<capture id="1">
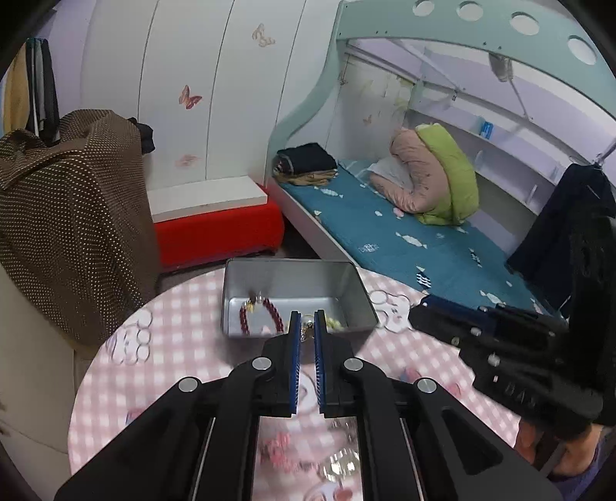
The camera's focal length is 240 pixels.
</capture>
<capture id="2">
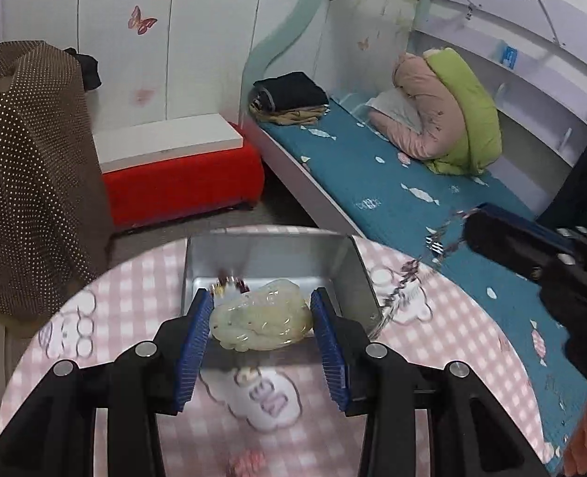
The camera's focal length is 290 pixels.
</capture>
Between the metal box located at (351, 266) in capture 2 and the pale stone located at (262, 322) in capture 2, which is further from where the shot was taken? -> Farther: the metal box
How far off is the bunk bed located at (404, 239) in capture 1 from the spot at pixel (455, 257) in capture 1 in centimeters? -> Roughly 30.1 centimetres in a straight line.
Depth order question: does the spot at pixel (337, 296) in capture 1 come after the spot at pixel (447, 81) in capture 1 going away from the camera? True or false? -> false
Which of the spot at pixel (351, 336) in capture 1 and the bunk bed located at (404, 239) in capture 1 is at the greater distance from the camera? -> The bunk bed located at (404, 239) in capture 1.
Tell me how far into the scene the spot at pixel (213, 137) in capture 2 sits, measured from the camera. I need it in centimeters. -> Depth: 113.9 centimetres.
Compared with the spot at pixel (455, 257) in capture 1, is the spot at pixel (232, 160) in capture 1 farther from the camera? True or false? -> true
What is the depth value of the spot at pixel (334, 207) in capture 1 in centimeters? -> About 117.3 centimetres from the camera.
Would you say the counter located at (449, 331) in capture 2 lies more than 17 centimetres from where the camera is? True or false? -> true
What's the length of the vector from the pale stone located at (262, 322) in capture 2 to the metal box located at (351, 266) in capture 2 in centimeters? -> 15.7 centimetres
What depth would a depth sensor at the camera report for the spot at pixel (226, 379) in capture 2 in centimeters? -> I'd estimate 21.5 centimetres.
